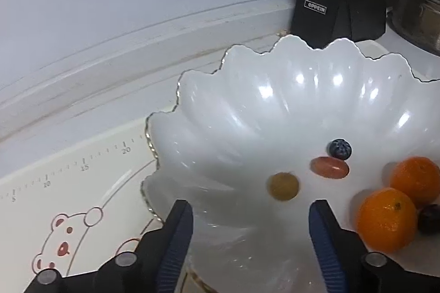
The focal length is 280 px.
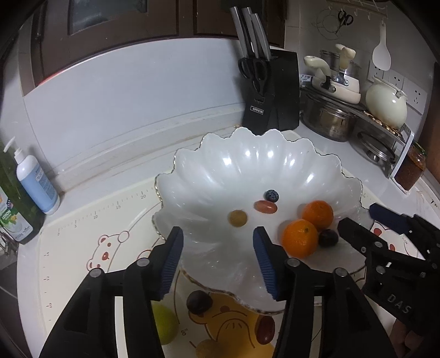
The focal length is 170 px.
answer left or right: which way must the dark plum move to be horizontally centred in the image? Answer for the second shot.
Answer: left
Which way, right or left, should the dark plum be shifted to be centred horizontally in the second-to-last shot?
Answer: left
